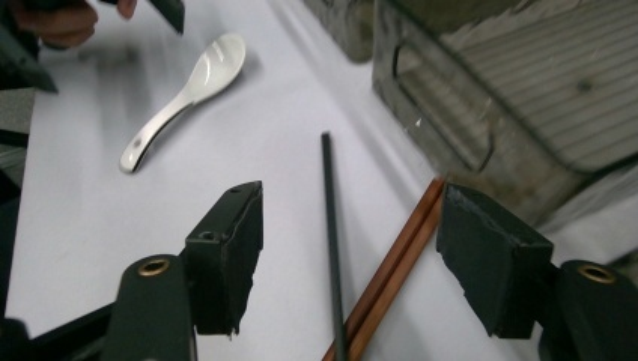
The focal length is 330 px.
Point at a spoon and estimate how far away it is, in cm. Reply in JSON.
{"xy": [220, 63], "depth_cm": 26.1}
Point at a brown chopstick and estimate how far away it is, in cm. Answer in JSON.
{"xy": [413, 229], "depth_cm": 17.5}
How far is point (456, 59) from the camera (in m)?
0.144
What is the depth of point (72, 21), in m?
0.260
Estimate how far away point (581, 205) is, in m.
0.141
